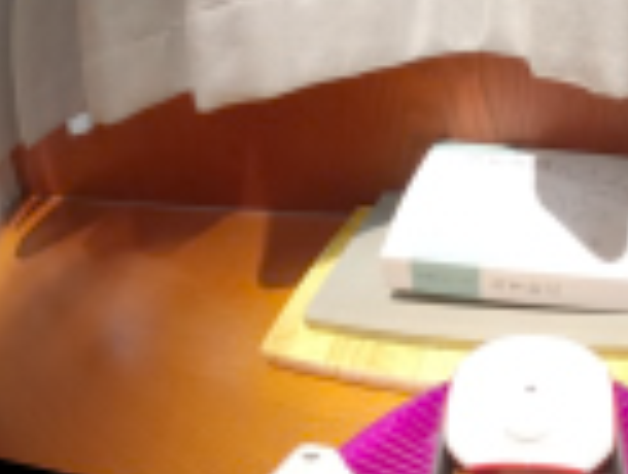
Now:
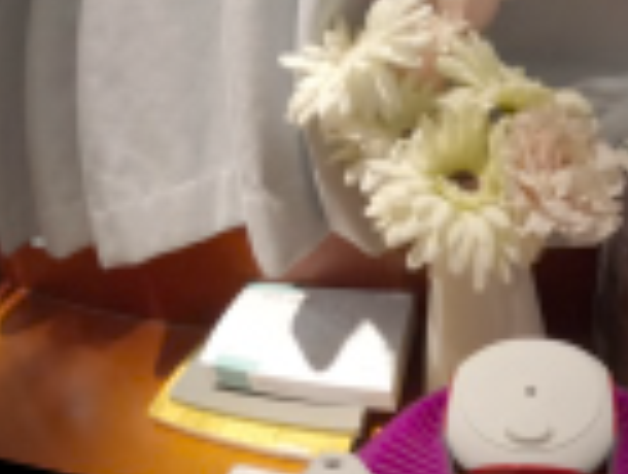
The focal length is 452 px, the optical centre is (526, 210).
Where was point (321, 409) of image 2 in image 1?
[606, 319]
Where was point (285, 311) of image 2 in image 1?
[518, 178]
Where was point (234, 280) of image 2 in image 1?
[406, 142]
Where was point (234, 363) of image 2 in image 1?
[445, 255]
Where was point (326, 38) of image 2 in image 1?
out of view
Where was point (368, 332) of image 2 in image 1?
out of view
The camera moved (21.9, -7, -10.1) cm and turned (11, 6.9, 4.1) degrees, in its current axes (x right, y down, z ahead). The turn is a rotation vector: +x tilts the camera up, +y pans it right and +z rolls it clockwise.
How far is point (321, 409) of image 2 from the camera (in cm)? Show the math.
Match in image 1: (606, 319)
Lens distortion: too large to triangulate
Estimated depth ≈ 36.8 cm
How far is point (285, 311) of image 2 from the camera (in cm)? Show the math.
Match in image 1: (518, 178)
Lens distortion: too large to triangulate
Estimated depth ≈ 44.3 cm
